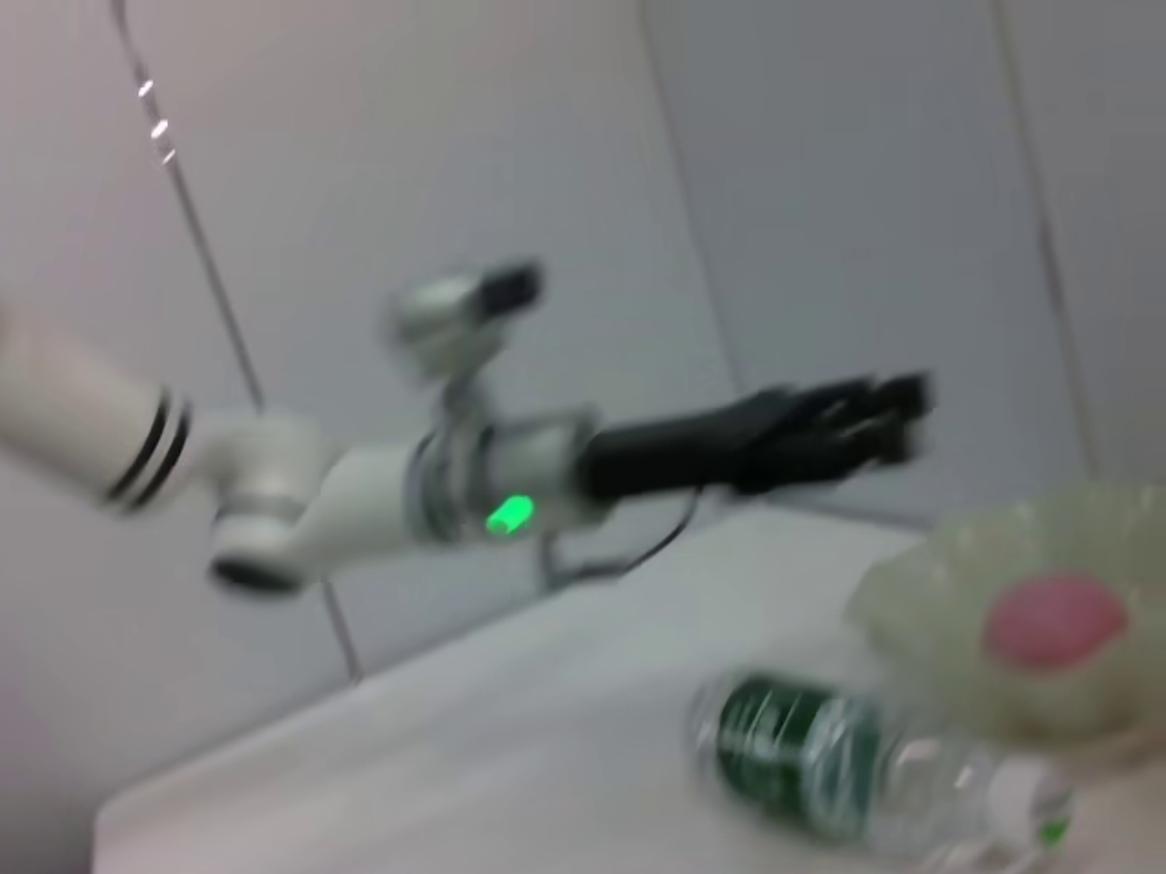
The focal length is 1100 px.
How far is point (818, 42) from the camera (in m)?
0.752
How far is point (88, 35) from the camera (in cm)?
79.7
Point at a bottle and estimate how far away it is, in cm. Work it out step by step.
Location: (851, 769)
Edge pixels: (693, 722), (1066, 829)
Size in pixels = sqrt((1066 - 693)^2 + (829 - 722)^2) = 388 px
Real size: about 17.0 cm
Distance = focal length * real size / size in pixels = 1100 * 17.0 / 388 = 48.2 cm
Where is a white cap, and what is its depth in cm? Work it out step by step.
Location: (1030, 796)
Edge pixels: (988, 803), (1070, 803)
Size in pixels = 1070 - 988 = 82 px
Real size: about 2.9 cm
Distance = focal length * real size / size in pixels = 1100 * 2.9 / 82 = 38.9 cm
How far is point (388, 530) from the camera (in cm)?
55.4
